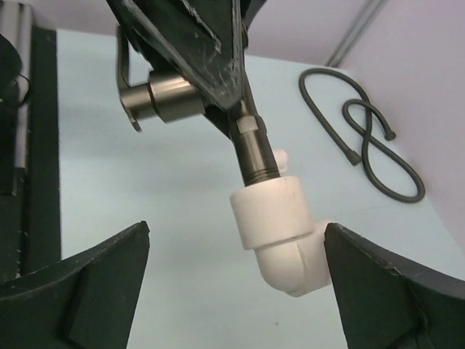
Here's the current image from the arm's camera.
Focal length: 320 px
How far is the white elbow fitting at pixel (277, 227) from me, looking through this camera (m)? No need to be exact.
0.14 meters
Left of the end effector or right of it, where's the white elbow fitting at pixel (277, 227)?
right
